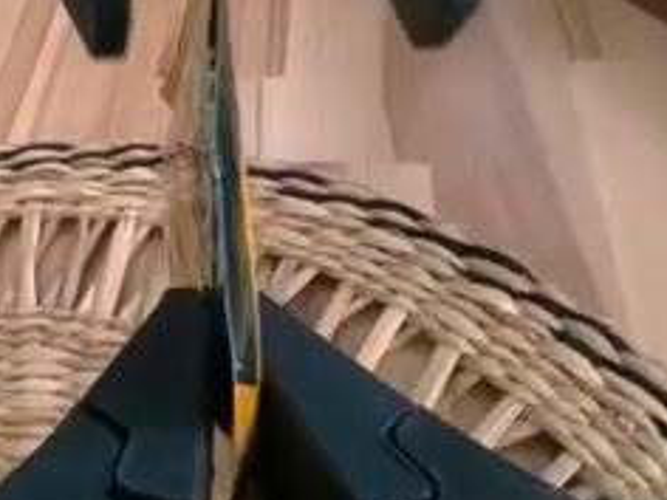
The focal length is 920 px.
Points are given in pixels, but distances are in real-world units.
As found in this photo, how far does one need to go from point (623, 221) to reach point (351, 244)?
0.228 feet

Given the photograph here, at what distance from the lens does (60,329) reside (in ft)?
0.744

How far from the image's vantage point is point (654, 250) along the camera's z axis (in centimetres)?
25.1

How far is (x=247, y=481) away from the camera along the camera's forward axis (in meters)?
0.090

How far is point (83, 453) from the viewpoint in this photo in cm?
6.6

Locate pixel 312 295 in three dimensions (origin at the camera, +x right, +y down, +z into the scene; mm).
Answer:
(-6, 11, 238)

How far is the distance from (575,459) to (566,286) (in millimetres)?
48

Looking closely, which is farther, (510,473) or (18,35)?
(18,35)

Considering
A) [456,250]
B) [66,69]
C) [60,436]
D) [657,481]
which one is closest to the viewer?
[60,436]

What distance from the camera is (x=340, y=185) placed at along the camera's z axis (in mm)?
261

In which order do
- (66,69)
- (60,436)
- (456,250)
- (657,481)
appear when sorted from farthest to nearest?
(66,69)
(456,250)
(657,481)
(60,436)

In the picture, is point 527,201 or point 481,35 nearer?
point 527,201

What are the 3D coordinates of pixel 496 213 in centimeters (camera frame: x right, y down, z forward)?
(4.1, -1.0, 25.8)

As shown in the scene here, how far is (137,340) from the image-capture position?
0.088 metres

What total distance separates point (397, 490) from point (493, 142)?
0.720 ft

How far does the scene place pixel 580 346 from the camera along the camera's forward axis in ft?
0.747

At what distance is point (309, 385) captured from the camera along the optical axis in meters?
0.081

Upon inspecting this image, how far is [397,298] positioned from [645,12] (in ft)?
0.481

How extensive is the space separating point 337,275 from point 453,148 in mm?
59

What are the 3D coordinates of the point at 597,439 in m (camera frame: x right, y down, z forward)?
(0.053, 0.039, 0.213)

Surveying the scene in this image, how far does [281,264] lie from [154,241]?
0.035 m

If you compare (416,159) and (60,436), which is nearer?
(60,436)

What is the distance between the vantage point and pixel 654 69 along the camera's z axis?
29.9 cm
